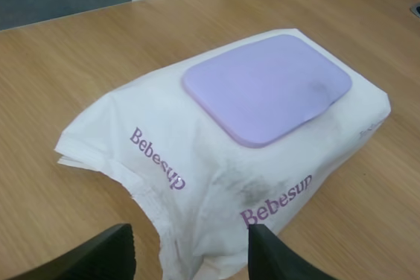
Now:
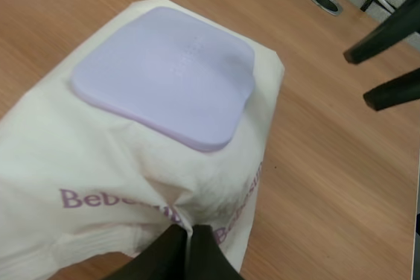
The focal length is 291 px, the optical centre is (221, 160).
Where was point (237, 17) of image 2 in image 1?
[334, 35]
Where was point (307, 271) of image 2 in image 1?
[392, 273]
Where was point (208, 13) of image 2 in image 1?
[307, 32]
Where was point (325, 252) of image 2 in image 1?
[411, 260]
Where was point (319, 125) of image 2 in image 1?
[413, 139]
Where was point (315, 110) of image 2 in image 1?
[410, 125]
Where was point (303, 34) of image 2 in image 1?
[402, 50]
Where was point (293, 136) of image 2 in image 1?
[385, 148]
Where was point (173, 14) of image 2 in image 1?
[285, 36]
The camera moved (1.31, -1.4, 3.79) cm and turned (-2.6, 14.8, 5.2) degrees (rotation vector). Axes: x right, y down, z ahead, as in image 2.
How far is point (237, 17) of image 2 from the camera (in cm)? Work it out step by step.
In image 1: (334, 35)
Lens distortion: small
Corrected for the turn = (334, 35) rotated by (2.6, -14.8, -5.2) degrees = (244, 21)
Parallax in x = 244 - 237 = 7 px, too small to triangulate
Depth by eye: about 36.7 cm
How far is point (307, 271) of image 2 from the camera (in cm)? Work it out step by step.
In image 1: (392, 273)
Lens distortion: small
Corrected for the turn = (392, 273) rotated by (2.6, -14.8, -5.2) degrees = (308, 236)
Parallax in y = 236 - 271 = -35 px
Pixels from centre = 236 - 160 = 76 px
Depth = (focal length * move down - pixels from centre * move ahead) / parallax = (291 * (-1.4) - 76 * 3.79) / (-35) = (-407.4 - 288.04) / (-35) = -695.44 / (-35) = 19.9 cm
